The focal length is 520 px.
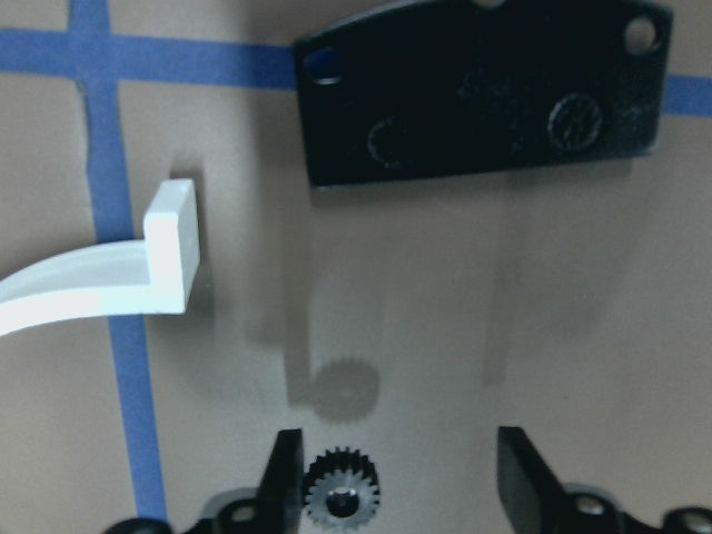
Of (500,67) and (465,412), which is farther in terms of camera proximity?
(465,412)

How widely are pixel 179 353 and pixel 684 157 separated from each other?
0.156 metres

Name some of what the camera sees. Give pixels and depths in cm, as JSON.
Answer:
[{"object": "black plate", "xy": [480, 95], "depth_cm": 12.0}, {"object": "white arc strip", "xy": [110, 274], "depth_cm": 12.3}, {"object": "bearing gear", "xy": [342, 498], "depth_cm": 15.0}]

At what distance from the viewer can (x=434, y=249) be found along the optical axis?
0.486 ft

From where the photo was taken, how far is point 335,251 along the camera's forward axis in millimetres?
145

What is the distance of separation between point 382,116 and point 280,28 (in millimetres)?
32

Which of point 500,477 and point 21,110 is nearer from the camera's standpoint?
point 21,110

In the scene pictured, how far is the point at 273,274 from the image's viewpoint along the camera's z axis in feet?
0.480

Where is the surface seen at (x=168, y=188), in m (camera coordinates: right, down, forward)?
(-0.045, -0.019, 0.123)

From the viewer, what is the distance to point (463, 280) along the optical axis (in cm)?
15.3

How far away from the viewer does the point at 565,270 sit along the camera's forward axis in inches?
6.11

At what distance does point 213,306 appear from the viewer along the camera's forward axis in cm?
14.9

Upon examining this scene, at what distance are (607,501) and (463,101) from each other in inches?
3.70

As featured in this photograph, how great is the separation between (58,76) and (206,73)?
1.35 inches

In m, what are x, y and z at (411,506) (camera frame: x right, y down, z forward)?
(0.019, 0.087, 0.188)

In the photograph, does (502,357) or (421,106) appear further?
(502,357)

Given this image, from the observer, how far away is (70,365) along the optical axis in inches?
5.99

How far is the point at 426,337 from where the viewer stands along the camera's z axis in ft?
0.524
